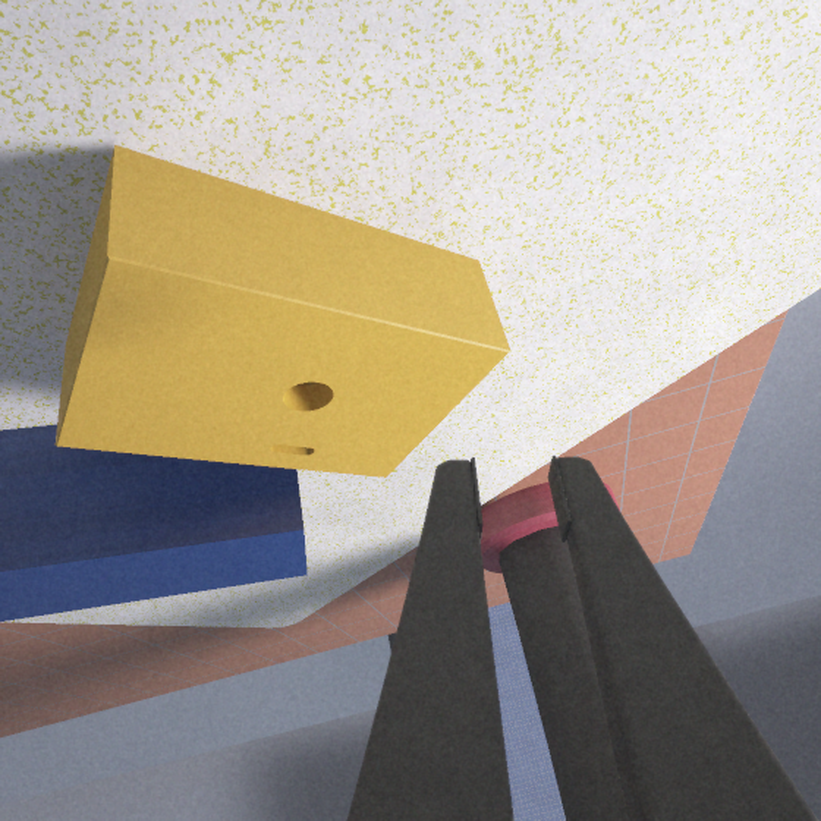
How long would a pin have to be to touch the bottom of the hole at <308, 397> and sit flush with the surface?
About 0.9 cm.

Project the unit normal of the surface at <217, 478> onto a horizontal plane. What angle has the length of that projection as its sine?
About 90 deg.

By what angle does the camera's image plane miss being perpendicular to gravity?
About 58 deg.

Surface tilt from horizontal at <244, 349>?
About 0 deg.

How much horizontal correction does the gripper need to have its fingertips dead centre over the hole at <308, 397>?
About 5.7 cm.

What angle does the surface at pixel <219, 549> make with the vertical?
About 89 deg.

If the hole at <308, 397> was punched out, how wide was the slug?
About 1.4 cm.

